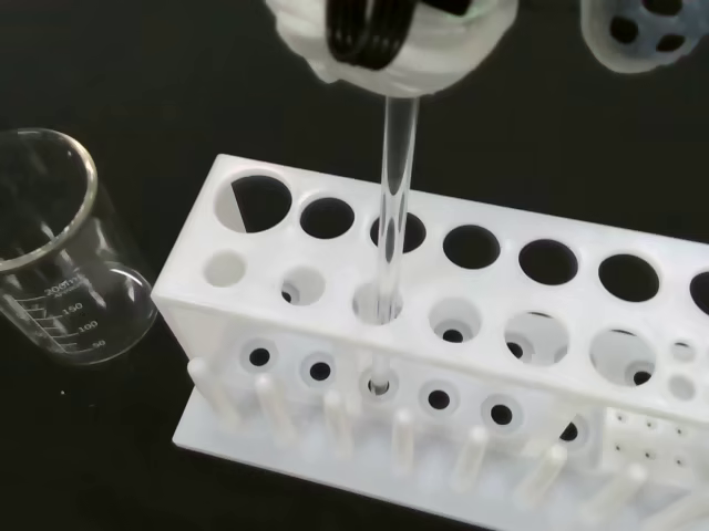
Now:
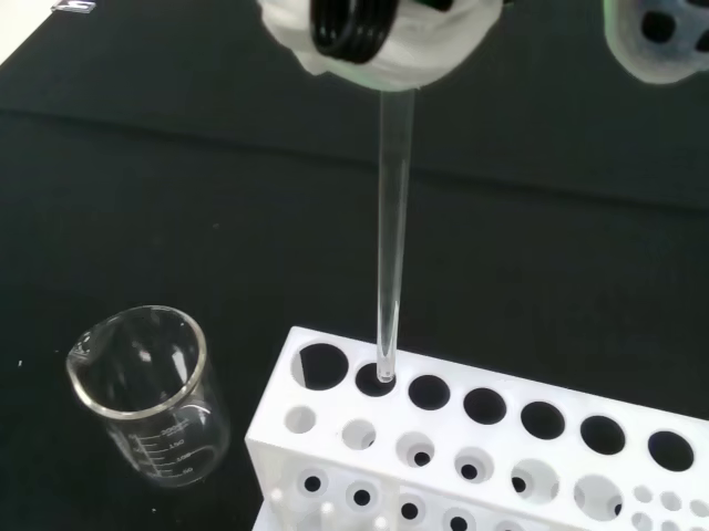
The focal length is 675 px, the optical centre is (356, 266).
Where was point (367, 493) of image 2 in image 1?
[326, 365]
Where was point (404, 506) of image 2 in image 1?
[372, 378]
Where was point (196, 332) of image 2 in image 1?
[81, 158]
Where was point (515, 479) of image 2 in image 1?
[509, 344]
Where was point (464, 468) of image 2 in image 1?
[445, 327]
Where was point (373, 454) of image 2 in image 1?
[323, 310]
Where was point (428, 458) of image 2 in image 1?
[396, 315]
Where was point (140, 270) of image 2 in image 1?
[44, 108]
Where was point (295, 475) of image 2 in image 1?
[235, 344]
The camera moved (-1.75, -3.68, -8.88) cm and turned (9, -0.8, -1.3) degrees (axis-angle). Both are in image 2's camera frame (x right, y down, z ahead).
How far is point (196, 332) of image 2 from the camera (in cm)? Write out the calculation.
Same point in image 1: (81, 158)
Lens distortion: small
Corrected for the turn = (81, 158) rotated by (-9, 0.8, 1.3) degrees = (97, 259)
Disparity in x = 97 - 196 = -99 px
Pixels from centre = 97 - 356 = -259 px
Depth = (focal length * move right - pixels from centre * move ahead) / disparity = (675 * (-1.75) - (-259) * (-8.88)) / (-99) = (-1181.25 - 2299.92) / (-99) = -3481.17 / (-99) = 35.2 cm
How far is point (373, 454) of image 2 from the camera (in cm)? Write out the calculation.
Same point in image 1: (323, 310)
Lens distortion: small
Corrected for the turn = (323, 310) rotated by (-9, 0.8, 1.3) degrees = (330, 418)
Disparity in x = 330 - 373 = -43 px
Pixels from centre = 330 - 356 = -26 px
Depth = (focal length * move right - pixels from centre * move ahead) / disparity = (675 * (-1.75) - (-26) * (-8.88)) / (-43) = (-1181.25 - 230.88) / (-43) = -1412.13 / (-43) = 32.8 cm
